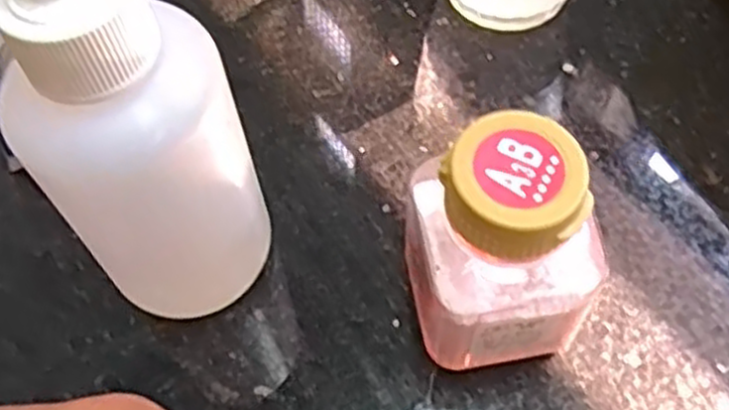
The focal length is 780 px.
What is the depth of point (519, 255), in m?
0.171
